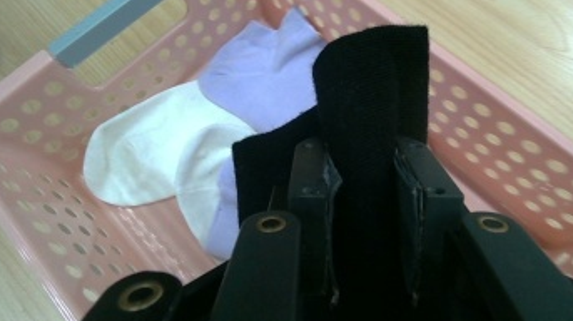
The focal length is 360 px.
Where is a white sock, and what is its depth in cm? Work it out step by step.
Position in the image: (139, 141)
Edges: (95, 195), (207, 100)
Size in the image = sqrt((207 - 95)**2 + (195 - 100)**2) = 147 px
Real size ~ 9.8 cm
Distance from the camera = focal length * real size / size in the image = 360 * 9.8 / 147 = 24.0 cm
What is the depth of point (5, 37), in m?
0.297
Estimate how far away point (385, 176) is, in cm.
9.3
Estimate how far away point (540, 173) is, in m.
0.192
